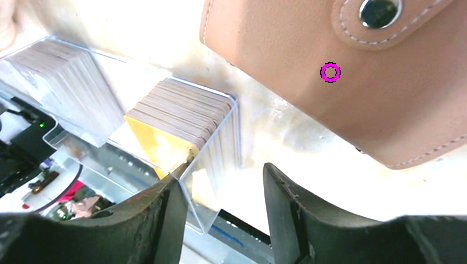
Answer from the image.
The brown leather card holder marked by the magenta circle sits 86 mm from the gripper's fingertips.
